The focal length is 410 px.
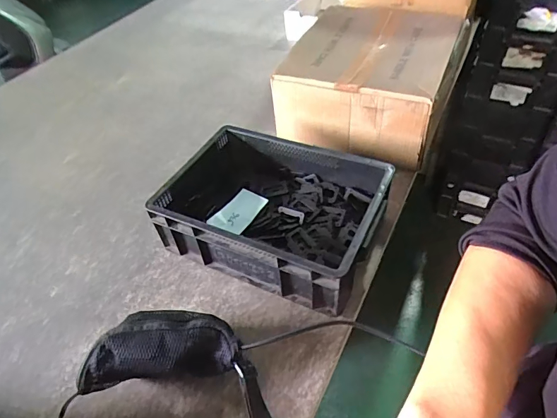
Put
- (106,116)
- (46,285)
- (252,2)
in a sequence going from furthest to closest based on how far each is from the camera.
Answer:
(252,2) > (106,116) > (46,285)

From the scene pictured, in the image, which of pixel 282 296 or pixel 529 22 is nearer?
pixel 282 296

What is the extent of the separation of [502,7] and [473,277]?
1163mm

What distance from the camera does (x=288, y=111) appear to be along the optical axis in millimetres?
831

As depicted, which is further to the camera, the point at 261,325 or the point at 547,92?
the point at 547,92

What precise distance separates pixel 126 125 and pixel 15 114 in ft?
1.10

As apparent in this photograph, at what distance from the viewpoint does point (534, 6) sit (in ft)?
3.76

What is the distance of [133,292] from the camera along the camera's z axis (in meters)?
0.67

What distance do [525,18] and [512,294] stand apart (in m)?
1.21

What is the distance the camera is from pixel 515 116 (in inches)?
52.82

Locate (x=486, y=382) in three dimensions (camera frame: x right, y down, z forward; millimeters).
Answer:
(124, 104, 244)

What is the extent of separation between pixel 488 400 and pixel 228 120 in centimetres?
88.8

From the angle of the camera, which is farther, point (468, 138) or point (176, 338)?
point (468, 138)

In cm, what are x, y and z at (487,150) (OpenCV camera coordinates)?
(73.4, -20.7, 143.1)

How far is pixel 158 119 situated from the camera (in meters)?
1.05

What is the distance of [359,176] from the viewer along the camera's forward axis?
0.70 metres

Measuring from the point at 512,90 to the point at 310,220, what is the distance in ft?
3.31

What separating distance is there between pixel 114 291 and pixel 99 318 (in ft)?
0.17

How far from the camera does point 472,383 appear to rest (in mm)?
244

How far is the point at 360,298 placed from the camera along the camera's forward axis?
63.5 cm

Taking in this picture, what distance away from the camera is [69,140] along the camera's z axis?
1.17 m

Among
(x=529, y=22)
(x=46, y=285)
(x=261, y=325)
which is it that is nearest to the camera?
(x=261, y=325)

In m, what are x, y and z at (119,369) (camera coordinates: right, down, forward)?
(-0.190, 0.192, 0.487)
